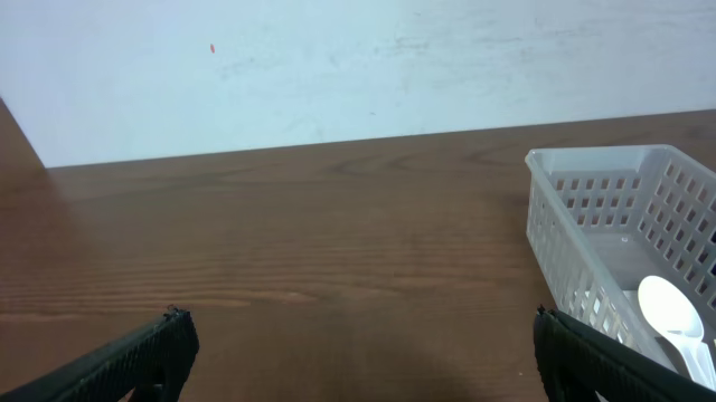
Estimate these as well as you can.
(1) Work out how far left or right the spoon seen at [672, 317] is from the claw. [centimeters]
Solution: 23.3 to the right
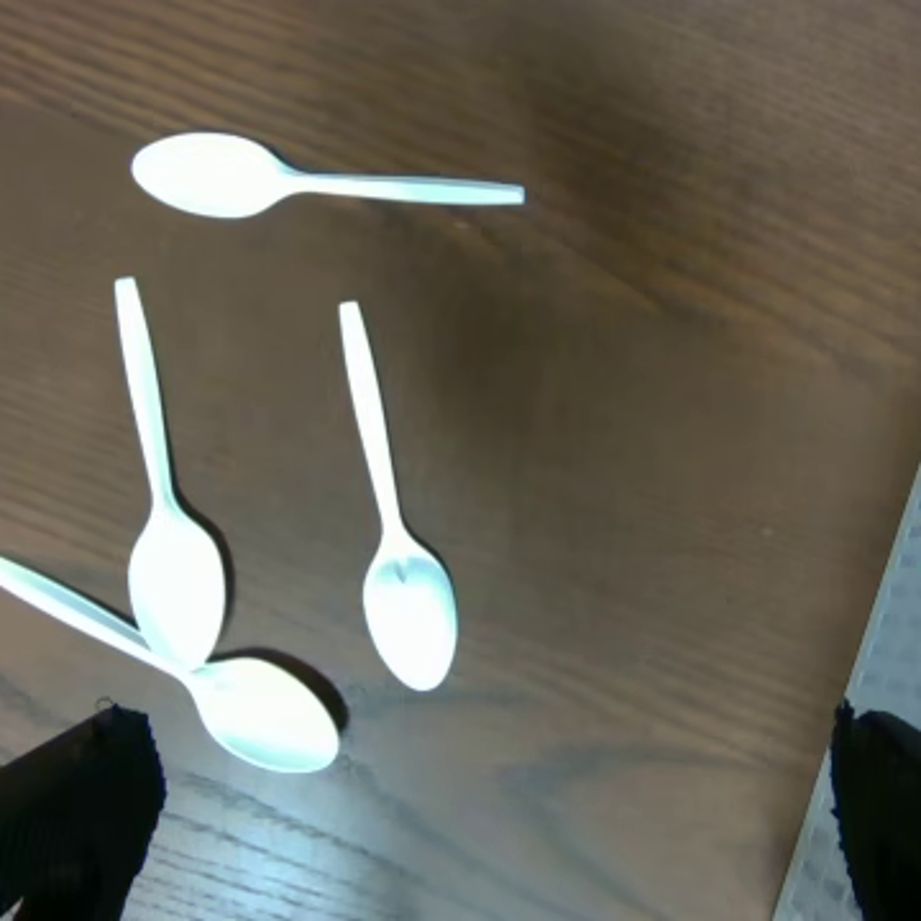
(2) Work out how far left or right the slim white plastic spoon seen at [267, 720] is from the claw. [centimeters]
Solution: 9.0 to the left
